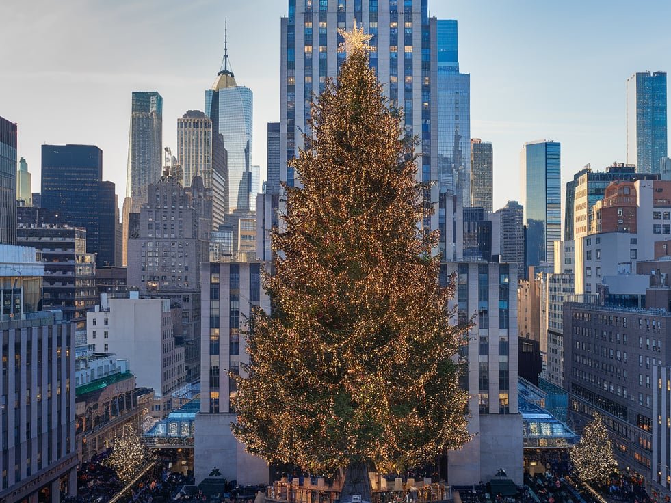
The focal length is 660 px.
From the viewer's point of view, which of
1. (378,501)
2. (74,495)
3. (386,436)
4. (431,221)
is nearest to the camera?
(386,436)

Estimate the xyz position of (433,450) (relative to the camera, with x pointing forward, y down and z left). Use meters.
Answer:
(29.82, 9.07, -4.50)

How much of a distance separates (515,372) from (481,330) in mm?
4756

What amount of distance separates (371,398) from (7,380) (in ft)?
110

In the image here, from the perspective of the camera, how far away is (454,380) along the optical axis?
33.2 m

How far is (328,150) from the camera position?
2953 cm

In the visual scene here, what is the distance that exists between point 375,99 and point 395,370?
40.5 ft

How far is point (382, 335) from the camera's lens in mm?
28784

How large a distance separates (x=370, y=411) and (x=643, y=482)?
2240 inches

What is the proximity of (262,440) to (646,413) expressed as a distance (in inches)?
2376

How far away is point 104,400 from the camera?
251 ft

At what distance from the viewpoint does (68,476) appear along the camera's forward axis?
58.1 metres

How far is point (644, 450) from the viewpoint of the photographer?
238ft

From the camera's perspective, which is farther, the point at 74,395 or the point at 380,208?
the point at 74,395

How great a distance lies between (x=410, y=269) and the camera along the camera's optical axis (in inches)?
1133

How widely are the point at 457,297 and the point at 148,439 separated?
32.7m

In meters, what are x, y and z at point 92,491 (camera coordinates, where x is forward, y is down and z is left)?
(58.10, 20.95, 21.12)

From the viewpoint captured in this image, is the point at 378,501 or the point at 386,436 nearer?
the point at 386,436

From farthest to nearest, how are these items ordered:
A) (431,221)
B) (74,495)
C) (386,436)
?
(431,221) → (74,495) → (386,436)

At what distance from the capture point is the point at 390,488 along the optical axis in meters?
43.3

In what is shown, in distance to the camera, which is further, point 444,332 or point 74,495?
point 74,495

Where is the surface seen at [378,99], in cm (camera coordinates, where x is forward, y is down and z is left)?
(3049, -708, -202)

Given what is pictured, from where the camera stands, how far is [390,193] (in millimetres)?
29689
